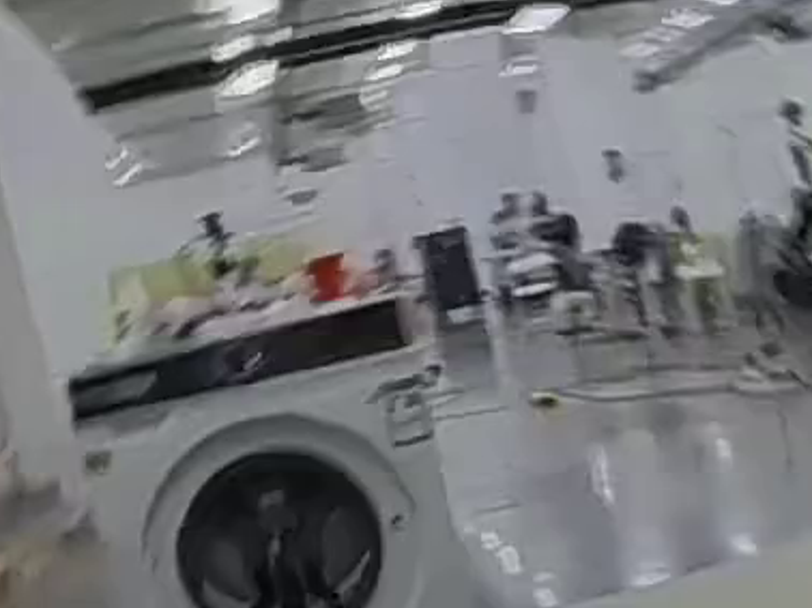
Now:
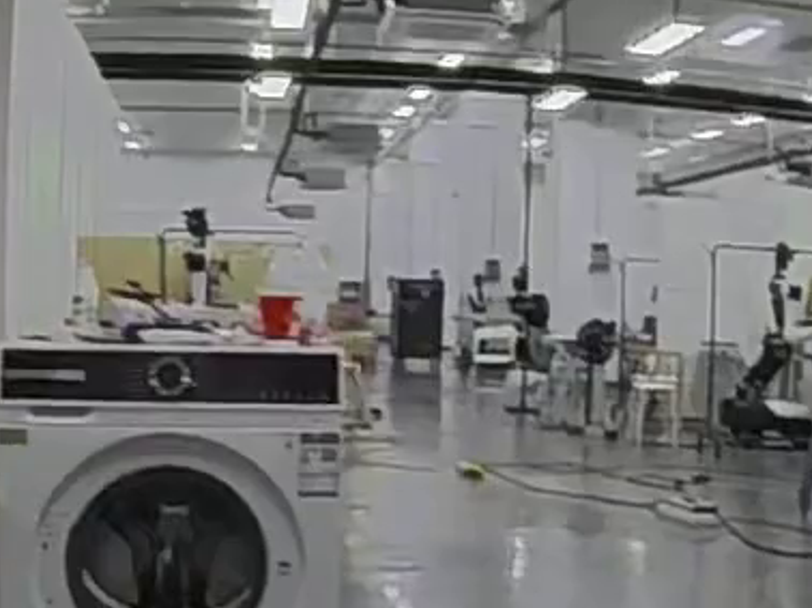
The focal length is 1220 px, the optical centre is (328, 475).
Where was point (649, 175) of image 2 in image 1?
[642, 71]
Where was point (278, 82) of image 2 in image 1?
[260, 74]
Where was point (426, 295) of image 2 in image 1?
[451, 245]
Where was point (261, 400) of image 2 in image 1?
[332, 362]
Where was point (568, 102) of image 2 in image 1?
[544, 20]
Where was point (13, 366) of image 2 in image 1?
[80, 393]
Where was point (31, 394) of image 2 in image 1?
[104, 415]
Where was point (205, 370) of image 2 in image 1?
[270, 348]
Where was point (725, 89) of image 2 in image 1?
out of view
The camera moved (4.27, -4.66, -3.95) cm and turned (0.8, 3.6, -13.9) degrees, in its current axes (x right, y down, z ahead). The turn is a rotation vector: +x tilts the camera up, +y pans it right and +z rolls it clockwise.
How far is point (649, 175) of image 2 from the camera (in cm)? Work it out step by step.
In image 1: (642, 71)
Lens distortion: too large to triangulate
Estimated depth ≈ 815.0 cm
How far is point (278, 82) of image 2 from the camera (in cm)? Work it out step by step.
In image 1: (260, 74)
Lens distortion: too large to triangulate
Estimated depth ≈ 816.9 cm
